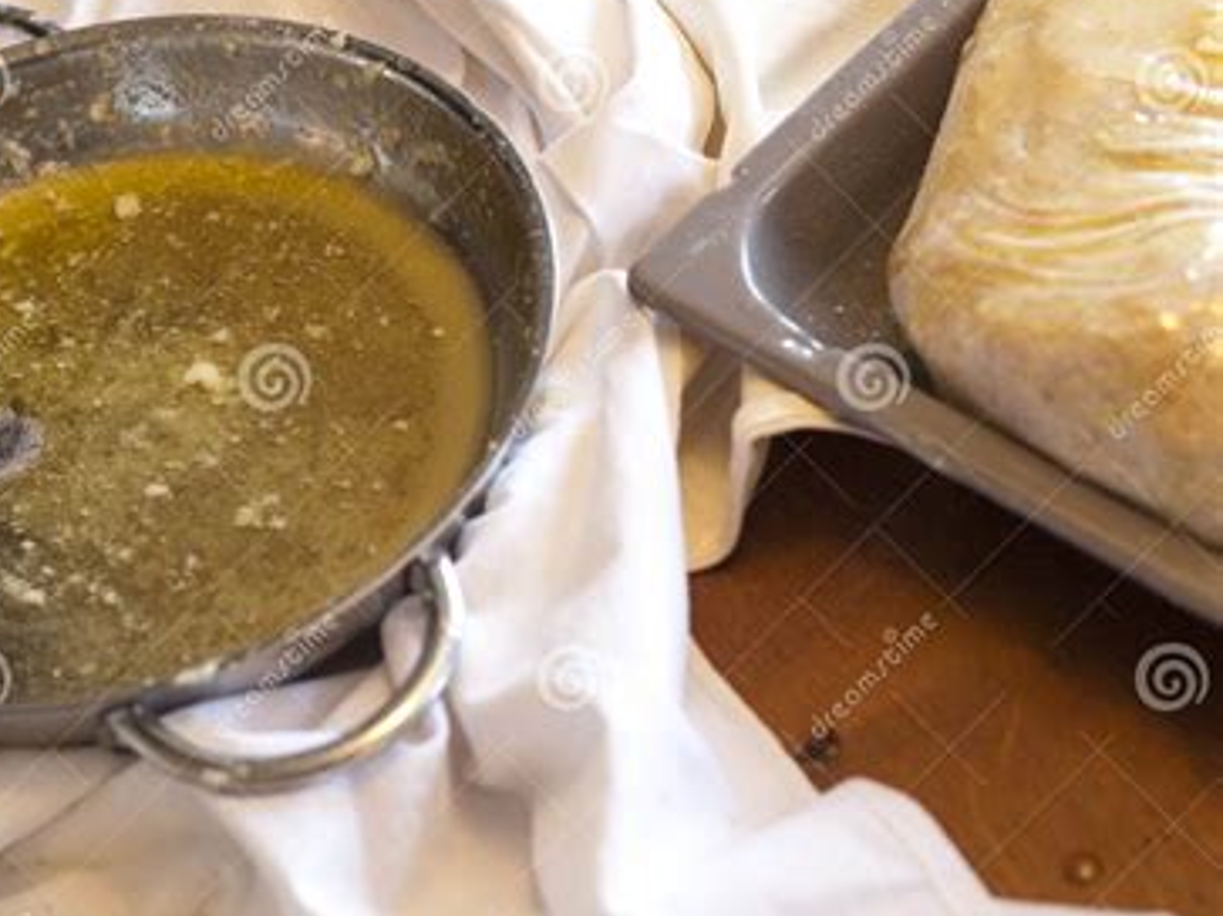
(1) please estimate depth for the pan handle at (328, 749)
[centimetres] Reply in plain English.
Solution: The pan handle at (328, 749) has a depth from the camera of 75.8 cm.
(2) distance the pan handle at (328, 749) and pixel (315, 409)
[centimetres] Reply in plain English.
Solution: The 3D distance between the pan handle at (328, 749) and pixel (315, 409) comes to 9.8 cm.
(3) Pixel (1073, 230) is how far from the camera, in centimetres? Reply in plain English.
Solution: The distance from the camera to pixel (1073, 230) comes out to 80.0 cm.
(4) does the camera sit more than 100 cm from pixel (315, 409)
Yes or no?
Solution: no
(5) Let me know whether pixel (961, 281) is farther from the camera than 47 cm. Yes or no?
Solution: yes
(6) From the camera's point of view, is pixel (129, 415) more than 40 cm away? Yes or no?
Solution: yes
